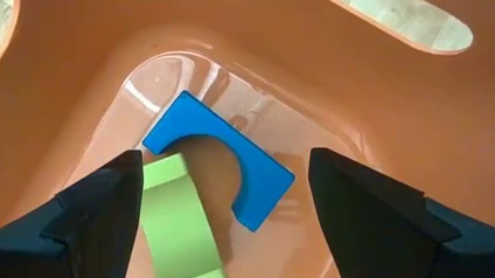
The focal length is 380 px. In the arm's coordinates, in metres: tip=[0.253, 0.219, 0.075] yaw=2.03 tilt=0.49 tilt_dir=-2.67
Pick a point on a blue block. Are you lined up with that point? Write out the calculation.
Blue block: at (190, 119)
Spot straight below the gripper: (214, 168)
Error right in the image ≈ -0.011 m
Error up in the image ≈ 0.020 m
Image right, in the arm's axes = (cos(yaw), sin(yaw)) = (cos(2.03), sin(2.03)) = (-0.443, 0.896)
Image up, in the arm's axes = (-sin(yaw), cos(yaw)) = (-0.896, -0.443)
Move = error right · image right + error up · image up = -0.011 · (-0.443, 0.896) + 0.020 · (-0.896, -0.443) = (-0.013, -0.019) m
Goal = tip + move = (0.253, 0.219) + (-0.013, -0.019) = (0.240, 0.200) m
Length of the move = √((-0.013)² + (-0.019)²) = 0.023 m
Lined up (within 0.02 m)? 0.023 ≥ 0.02, so no
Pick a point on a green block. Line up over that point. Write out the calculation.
Green block: at (187, 264)
Spot straight below the gripper: (214, 168)
Error right in the image ≈ -0.013 m
Error up in the image ≈ -0.039 m
Image right, in the arm's axes = (cos(yaw), sin(yaw)) = (cos(2.03), sin(2.03)) = (-0.443, 0.896)
Image up, in the arm's axes = (-sin(yaw), cos(yaw)) = (-0.896, -0.443)
Move = error right · image right + error up · image up = -0.013 · (-0.443, 0.896) + (-0.039) · (-0.896, -0.443) = (0.041, 0.006) m
Goal = tip + move = (0.253, 0.219) + (0.041, 0.006) = (0.294, 0.225) m
Length of the move = √(0.041² + 0.006²) = 0.041 m
Lined up already (within 0.02 m)? 0.041 ≥ 0.02, so no
